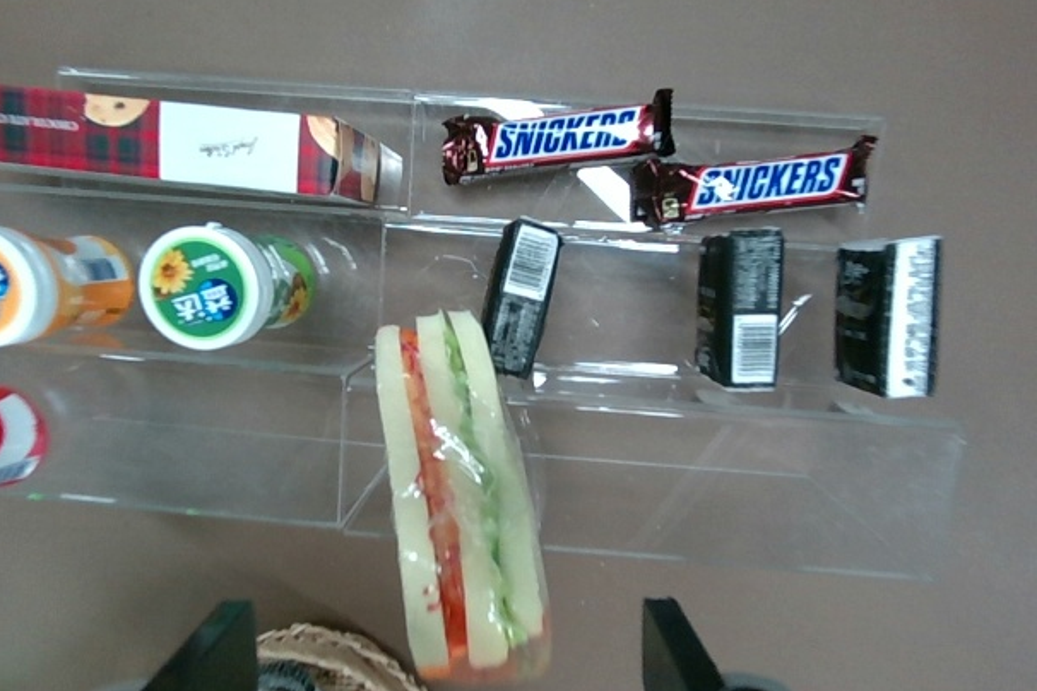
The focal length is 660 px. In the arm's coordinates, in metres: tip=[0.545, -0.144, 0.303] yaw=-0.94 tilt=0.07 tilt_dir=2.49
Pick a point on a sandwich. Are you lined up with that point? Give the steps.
Sandwich: pixel (459, 502)
Where the gripper would land: (488, 483)
Error right in the image ≈ -0.010 m
Error up in the image ≈ -0.005 m
Image right, in the arm's axes = (cos(yaw), sin(yaw)) = (cos(-0.94), sin(-0.94)) = (0.590, -0.808)
Image up, in the arm's axes = (-sin(yaw), cos(yaw)) = (0.808, 0.590)
Move = error right · image right + error up · image up = -0.010 · (0.590, -0.808) + (-0.005) · (0.808, 0.590) = (-0.010, 0.005) m
Target = tip + move = (0.545, -0.144) + (-0.010, 0.005) = (0.535, -0.139) m
Length of the move = √((-0.010)² + 0.005²) = 0.011 m
Lined up (within 0.02 m)? 0.011 < 0.02, so yes
